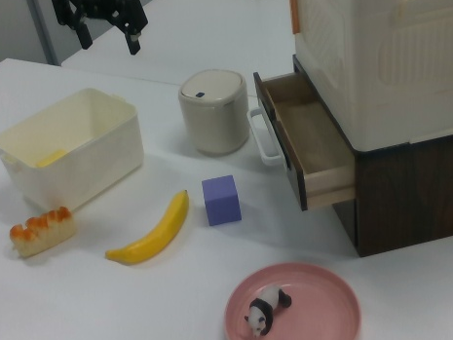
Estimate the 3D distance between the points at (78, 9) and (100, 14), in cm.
3.8
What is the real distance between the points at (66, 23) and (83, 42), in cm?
3.9
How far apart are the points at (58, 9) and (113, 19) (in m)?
0.102
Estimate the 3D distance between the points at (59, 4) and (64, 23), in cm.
3.6
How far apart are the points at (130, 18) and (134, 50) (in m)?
0.062
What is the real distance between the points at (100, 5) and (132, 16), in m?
0.053
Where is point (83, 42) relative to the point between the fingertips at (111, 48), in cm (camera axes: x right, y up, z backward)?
-4.6, 1.0, 0.0
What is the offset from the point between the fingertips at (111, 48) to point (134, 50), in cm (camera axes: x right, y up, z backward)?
4.3, -0.7, 2.7
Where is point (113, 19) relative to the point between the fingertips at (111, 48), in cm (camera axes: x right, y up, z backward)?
1.7, 3.4, 6.8
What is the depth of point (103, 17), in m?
0.896
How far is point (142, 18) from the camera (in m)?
0.903
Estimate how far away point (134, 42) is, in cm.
92.2
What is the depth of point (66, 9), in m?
0.937
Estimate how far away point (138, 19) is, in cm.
90.6
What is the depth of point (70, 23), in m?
0.947
